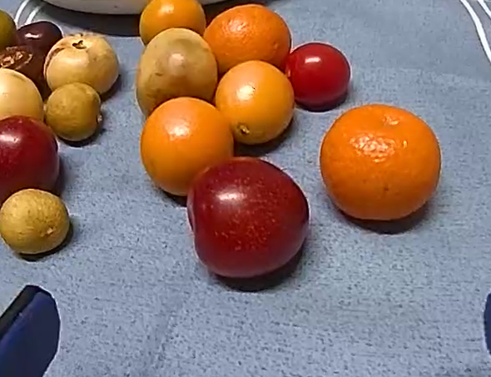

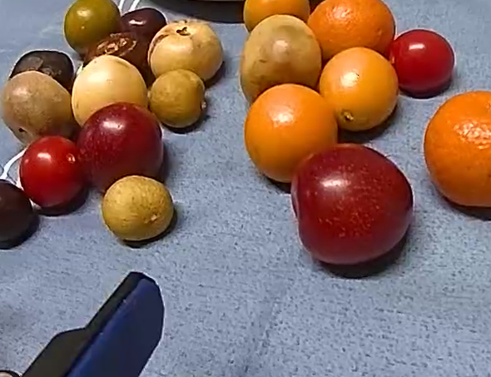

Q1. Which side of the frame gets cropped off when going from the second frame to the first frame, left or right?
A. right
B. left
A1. B

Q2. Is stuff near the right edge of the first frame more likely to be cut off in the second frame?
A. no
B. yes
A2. B

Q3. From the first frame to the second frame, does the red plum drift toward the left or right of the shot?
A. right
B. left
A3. A

